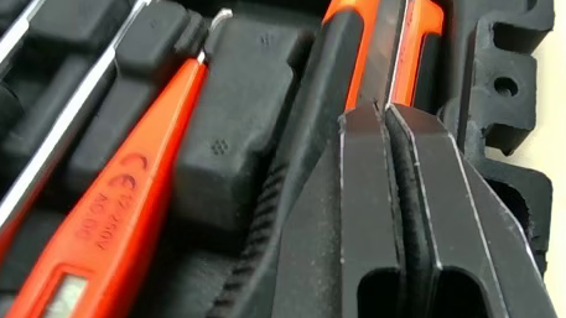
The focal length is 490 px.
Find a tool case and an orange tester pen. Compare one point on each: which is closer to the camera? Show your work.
Tool case: at (504, 26), depth ≈ 11.4 cm
Orange tester pen: at (84, 250), depth ≈ 8.8 cm
Compare the depths: 8.8 < 11.4
Closer to the camera: orange tester pen
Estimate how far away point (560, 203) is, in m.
0.133
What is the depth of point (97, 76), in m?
0.114
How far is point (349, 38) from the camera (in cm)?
11.4
